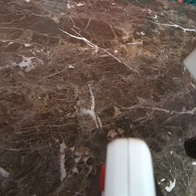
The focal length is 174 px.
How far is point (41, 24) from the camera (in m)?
0.32
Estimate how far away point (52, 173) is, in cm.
19.4
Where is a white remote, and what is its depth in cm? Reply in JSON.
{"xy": [129, 183], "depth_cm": 6.6}
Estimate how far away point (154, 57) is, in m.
0.39
